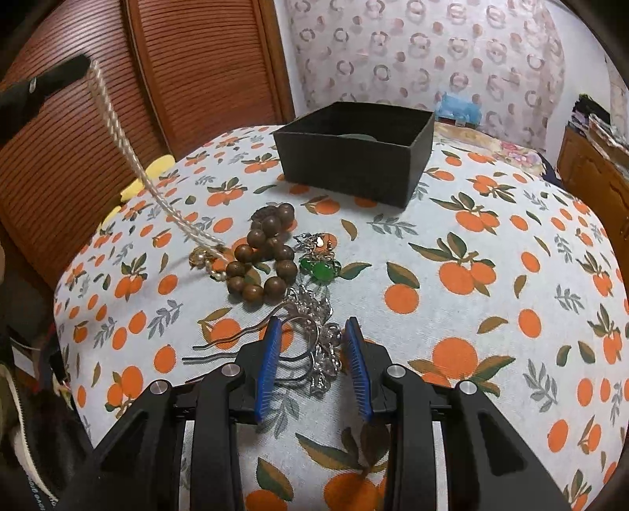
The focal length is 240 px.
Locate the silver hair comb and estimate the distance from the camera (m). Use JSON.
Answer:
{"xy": [315, 341], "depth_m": 0.124}

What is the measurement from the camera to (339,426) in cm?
9.7

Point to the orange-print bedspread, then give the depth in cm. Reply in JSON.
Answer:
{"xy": [490, 236], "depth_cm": 15.6}

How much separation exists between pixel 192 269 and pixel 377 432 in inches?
6.87

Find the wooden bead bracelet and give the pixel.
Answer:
(260,259)

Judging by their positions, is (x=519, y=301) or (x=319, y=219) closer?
(x=519, y=301)

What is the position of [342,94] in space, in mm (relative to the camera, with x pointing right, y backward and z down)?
(261, -1758, -1515)

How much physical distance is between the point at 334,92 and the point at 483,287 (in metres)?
2.26

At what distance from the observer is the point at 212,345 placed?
0.14 meters

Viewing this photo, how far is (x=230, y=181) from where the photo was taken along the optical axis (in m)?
0.27

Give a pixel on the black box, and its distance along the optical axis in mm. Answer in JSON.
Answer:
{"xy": [354, 153], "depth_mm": 173}

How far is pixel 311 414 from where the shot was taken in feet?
0.34

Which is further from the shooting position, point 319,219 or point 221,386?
point 319,219

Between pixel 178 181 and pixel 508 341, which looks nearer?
pixel 508 341

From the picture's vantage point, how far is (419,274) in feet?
0.48

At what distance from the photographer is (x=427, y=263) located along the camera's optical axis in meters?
0.15

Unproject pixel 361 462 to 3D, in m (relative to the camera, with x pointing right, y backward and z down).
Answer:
(0.022, -0.084, 0.092)

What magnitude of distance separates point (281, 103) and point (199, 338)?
1453 millimetres

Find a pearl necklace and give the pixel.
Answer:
[118, 129]

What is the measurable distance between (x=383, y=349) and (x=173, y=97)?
103.7 cm

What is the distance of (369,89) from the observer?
1610 millimetres

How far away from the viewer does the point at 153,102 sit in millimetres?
582
